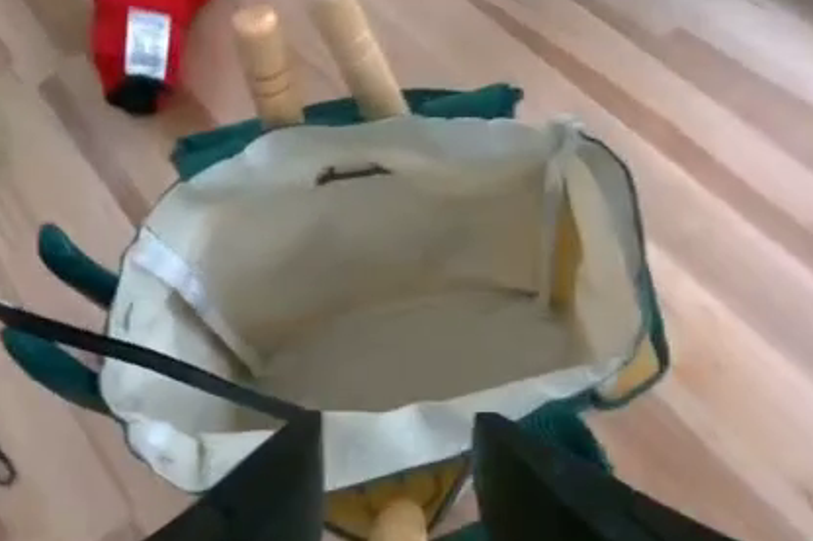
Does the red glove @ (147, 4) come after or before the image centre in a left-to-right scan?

before

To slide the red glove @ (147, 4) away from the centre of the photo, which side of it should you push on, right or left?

right

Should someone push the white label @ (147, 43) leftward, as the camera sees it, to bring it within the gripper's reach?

no

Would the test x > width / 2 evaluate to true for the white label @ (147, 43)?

no

